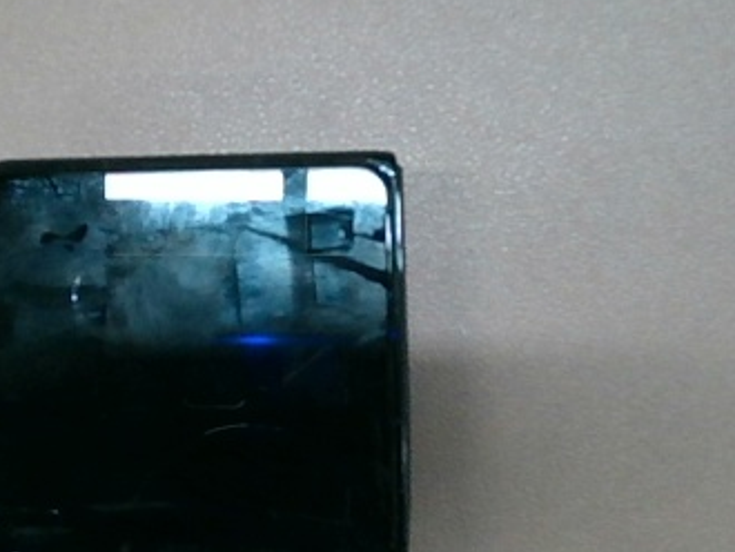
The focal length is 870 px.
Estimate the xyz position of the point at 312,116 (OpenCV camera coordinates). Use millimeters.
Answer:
(-10, -28, 150)

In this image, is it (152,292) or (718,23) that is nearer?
(152,292)

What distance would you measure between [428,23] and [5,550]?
0.114 m

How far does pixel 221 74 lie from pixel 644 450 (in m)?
0.097

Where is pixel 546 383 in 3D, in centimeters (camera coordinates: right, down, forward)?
(3.0, 1.8, 15.3)

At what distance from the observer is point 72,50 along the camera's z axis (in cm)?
14.6

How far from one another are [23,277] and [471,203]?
2.99 inches

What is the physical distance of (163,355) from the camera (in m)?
0.136

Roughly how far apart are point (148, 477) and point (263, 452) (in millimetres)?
19

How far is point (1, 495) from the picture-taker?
134 millimetres

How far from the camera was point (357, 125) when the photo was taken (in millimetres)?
150

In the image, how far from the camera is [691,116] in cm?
15.5

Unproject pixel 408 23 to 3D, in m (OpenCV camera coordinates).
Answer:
(0.007, -0.044, 0.151)

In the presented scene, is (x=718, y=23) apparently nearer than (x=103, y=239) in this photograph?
No

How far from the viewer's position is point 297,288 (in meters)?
0.137

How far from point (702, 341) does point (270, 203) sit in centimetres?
7.7

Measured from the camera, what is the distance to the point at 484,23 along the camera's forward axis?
152mm

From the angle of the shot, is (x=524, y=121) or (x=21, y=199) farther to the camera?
(x=524, y=121)

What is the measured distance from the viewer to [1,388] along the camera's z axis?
0.134 m

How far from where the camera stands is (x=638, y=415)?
154mm

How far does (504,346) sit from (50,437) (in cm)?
7.8
